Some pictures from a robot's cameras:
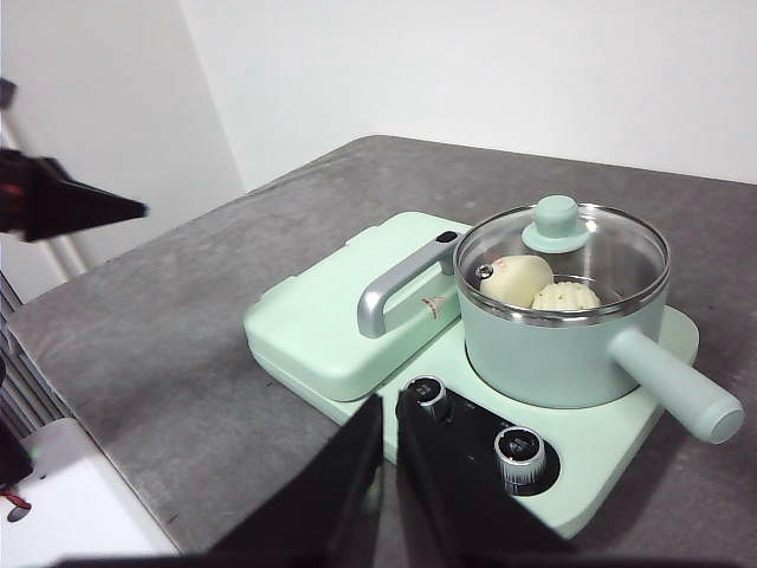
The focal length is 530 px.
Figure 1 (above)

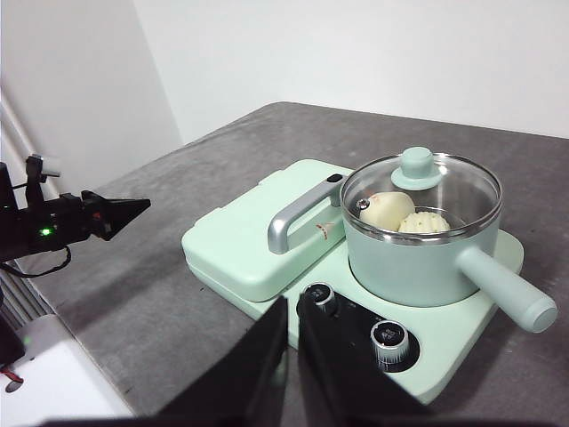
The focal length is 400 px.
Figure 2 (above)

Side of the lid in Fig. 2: right.
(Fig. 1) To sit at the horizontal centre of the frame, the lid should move left.
